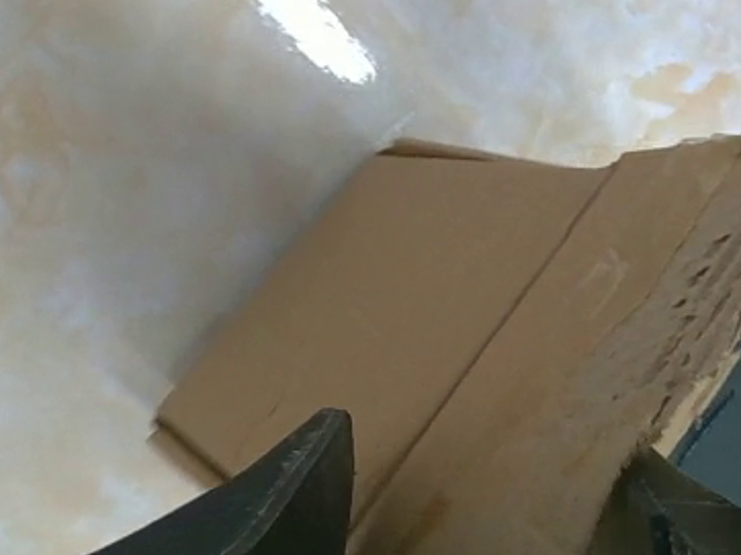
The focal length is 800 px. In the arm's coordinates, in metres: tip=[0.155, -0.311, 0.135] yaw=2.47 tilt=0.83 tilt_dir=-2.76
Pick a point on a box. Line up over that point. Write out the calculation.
Box: pixel (510, 318)
Where the gripper would land: (463, 427)
Offset right in the image ≈ 0.013 m
Offset up in the image ≈ 0.018 m
Image right, in the arm's axes = (cos(yaw), sin(yaw)) = (cos(2.47), sin(2.47)) = (-0.783, 0.622)
Image up, in the arm's axes = (-sin(yaw), cos(yaw)) = (-0.622, -0.783)
Move = offset right × image right + offset up × image up = 0.013 × (-0.783, 0.622) + 0.018 × (-0.622, -0.783) = (-0.021, -0.006) m
Target = tip + move = (0.155, -0.311) + (-0.021, -0.006) = (0.134, -0.317) m
Length of the move = √((-0.021)² + (-0.006)²) = 0.022 m
Already lined up (within 0.02 m)? 0.022 ≥ 0.02, so no
